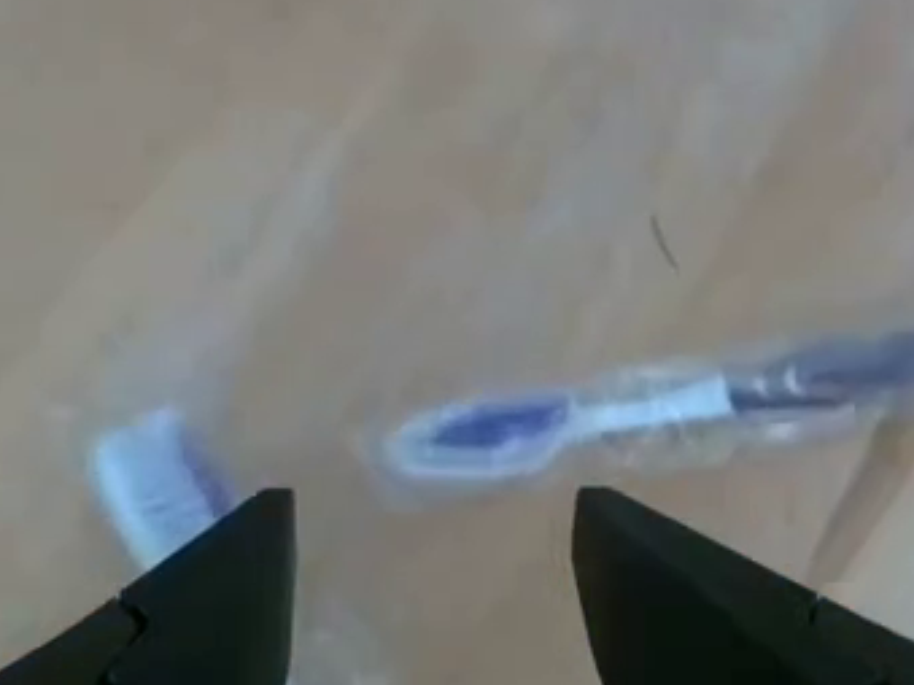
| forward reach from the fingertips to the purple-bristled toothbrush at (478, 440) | 1.6 inches |
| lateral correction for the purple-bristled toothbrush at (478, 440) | Right |
